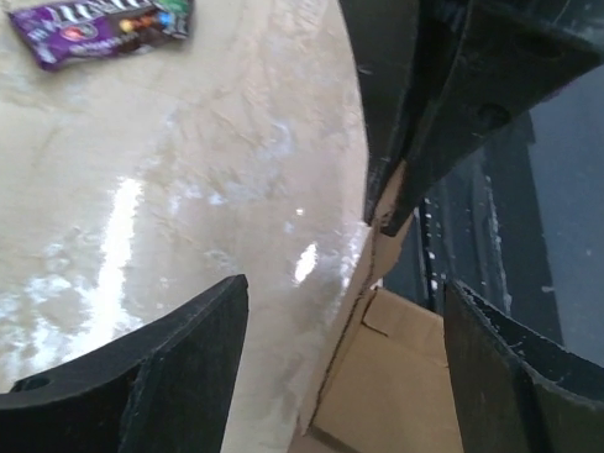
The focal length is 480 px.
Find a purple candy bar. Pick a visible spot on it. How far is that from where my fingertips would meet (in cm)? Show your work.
Where the fingertips would meet: pixel (343, 288), depth ~ 14.8 cm
Purple candy bar: pixel (100, 26), depth ~ 33.4 cm
Forward = object depth - fingertip depth = 33.4 - 14.8 = 18.6 cm
Right of the fingertips ~ -18.1 cm
Down from the fingertips ~ -15.2 cm
Straight-line distance = sqrt(forward**2 + right**2 + down**2) = sqrt(18.6**2 + (-18.1)**2 + (-15.2)**2) = 30.1 cm
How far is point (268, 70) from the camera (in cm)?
39.8
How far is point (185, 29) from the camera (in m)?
0.365
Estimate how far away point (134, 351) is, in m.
0.087
